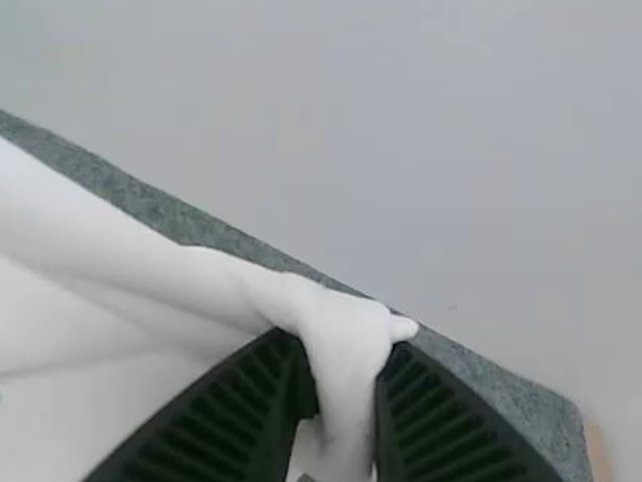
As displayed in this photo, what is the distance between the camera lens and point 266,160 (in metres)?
0.350

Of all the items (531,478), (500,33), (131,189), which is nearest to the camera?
(531,478)

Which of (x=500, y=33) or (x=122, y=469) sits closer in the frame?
(x=122, y=469)

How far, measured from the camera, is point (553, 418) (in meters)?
0.488

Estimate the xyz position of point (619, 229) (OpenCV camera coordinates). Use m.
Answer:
(0.171, -0.007, 0.370)

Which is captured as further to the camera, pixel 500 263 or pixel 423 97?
pixel 500 263

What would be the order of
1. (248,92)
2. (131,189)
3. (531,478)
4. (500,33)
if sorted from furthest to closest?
(131,189), (248,92), (500,33), (531,478)

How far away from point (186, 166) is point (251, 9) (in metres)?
0.100

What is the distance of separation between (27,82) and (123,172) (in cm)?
6.3

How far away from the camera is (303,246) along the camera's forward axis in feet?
1.304

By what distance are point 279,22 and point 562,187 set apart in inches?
6.77

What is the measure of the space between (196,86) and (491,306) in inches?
9.19

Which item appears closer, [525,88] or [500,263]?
[525,88]

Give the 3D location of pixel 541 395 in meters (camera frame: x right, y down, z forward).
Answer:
(0.166, 0.116, 0.493)

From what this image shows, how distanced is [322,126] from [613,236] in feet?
0.598

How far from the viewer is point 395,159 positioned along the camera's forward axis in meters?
0.343

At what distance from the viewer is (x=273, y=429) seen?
102 mm

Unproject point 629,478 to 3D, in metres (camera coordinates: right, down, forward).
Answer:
(0.223, 0.172, 0.471)

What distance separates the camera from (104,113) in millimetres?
334

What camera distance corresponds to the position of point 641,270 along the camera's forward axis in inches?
15.52

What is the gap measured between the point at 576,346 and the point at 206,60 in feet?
1.046

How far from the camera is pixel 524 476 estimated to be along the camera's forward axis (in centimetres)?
8.8

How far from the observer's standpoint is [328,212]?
37.5 cm
